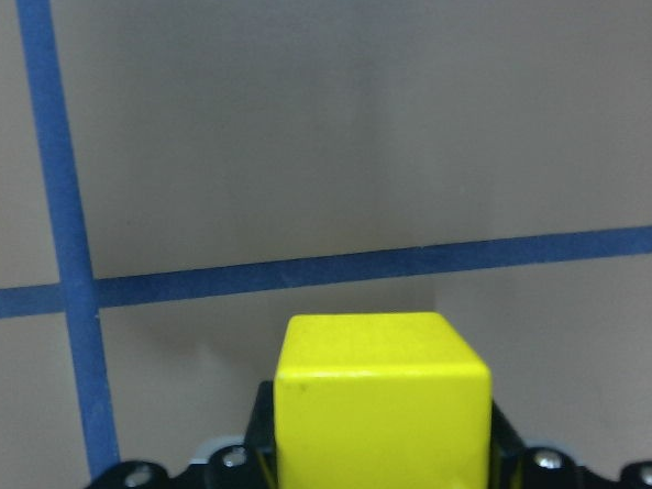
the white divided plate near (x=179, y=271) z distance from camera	no white divided plate in view
pixel of the block	(x=380, y=403)
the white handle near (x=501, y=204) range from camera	not in the image
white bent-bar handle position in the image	not in frame
